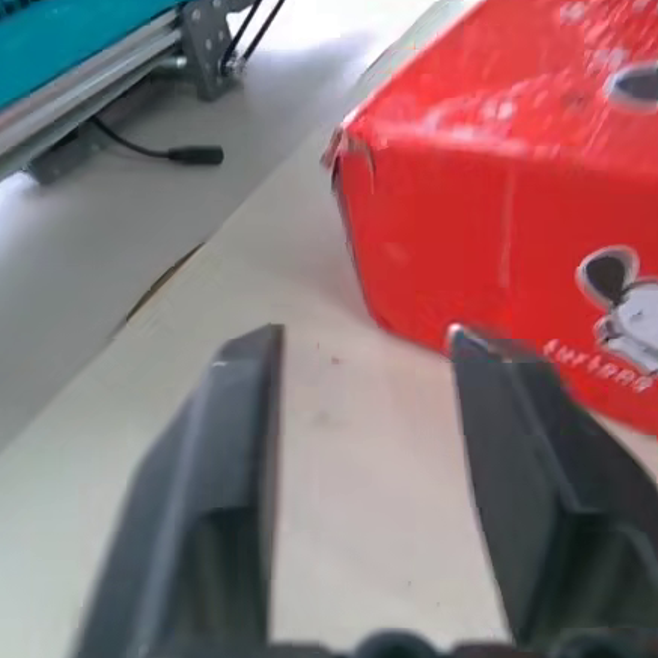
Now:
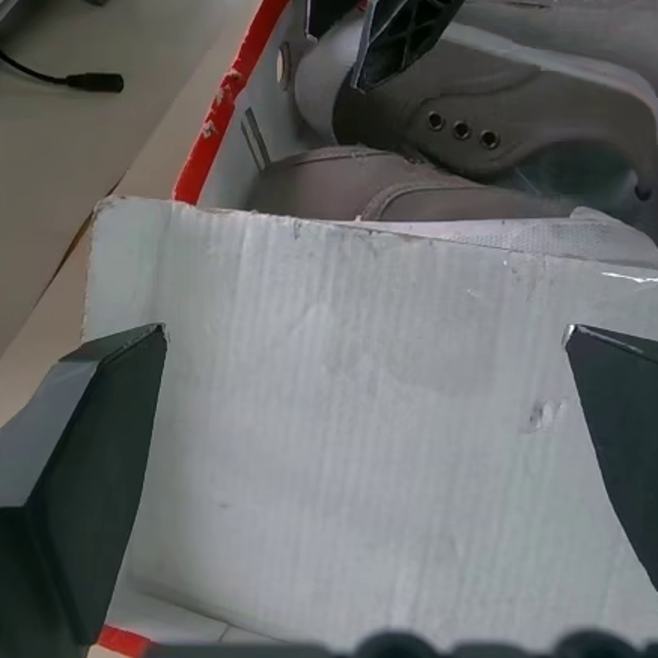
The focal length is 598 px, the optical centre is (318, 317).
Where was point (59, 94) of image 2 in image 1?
[159, 168]
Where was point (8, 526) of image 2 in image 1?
on the gripper
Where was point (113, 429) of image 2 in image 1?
on the gripper
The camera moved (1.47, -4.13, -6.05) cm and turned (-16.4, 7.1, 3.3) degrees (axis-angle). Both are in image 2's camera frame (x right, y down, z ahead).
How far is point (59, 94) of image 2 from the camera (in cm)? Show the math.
In image 1: (159, 168)
Lens distortion: small
Without the rotation = (159, 168) rotated by (16.4, -7.1, -3.3) degrees = (35, -32)
Shift in y = -32 - 94 = -126 px
Pixels from centre = -32 - 317 = -349 px
Depth = (focal length * move down - pixels from centre * move ahead) / shift = (598 * (-4.13) - (-349) * (-6.05)) / (-126) = (-2469.74 - 2111.45) / (-126) = -4581.19 / (-126) = 36.4 cm
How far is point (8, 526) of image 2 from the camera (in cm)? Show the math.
In image 1: it moves with the camera, so can't triangulate
Depth by eye: about 5.9 cm
